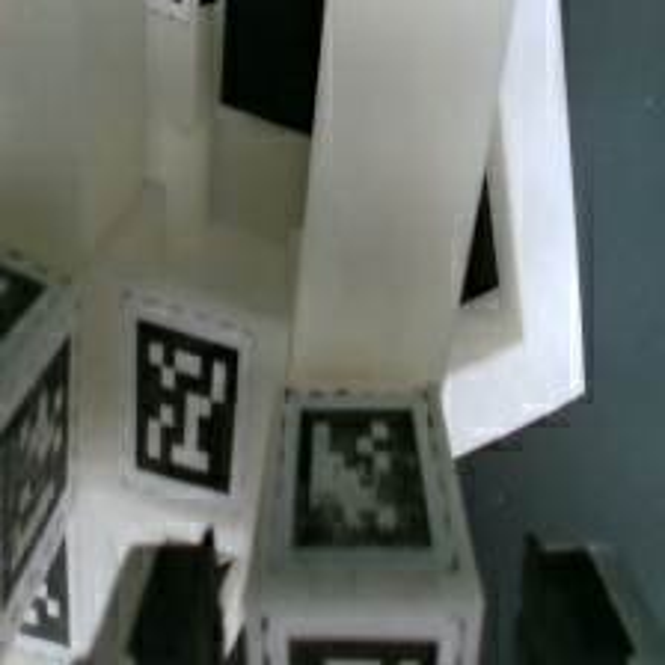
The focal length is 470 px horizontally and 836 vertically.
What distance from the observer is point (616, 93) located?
0.174 m

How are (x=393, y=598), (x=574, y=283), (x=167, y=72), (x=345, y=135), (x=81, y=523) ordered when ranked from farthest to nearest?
(x=574, y=283) → (x=167, y=72) → (x=81, y=523) → (x=345, y=135) → (x=393, y=598)

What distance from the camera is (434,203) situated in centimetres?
8.0

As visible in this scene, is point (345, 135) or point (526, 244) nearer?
point (345, 135)

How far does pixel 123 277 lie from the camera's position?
8.5cm

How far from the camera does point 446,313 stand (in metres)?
0.085

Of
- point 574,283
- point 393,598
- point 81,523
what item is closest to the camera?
point 393,598

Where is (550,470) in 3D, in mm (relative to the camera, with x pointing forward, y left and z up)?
(212, -96, -36)

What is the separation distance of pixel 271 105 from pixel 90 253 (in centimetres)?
9.8

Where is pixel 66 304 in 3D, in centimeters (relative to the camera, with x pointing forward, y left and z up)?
(8.0, 4.6, 0.2)

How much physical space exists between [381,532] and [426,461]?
11 mm

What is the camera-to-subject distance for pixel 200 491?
96mm

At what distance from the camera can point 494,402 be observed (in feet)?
0.562

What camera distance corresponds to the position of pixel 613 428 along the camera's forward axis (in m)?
0.207

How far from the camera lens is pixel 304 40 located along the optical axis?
0.554ft

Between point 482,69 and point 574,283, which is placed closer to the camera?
point 482,69

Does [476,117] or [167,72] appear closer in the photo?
[476,117]

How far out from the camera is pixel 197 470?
0.095 metres

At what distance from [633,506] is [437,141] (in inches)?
7.65

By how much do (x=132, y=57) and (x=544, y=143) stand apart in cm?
12.1

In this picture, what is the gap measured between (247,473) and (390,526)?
0.040m

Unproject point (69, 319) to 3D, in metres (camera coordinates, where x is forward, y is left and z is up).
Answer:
(0.081, 0.046, 0.001)

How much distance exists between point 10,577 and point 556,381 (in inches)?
6.39
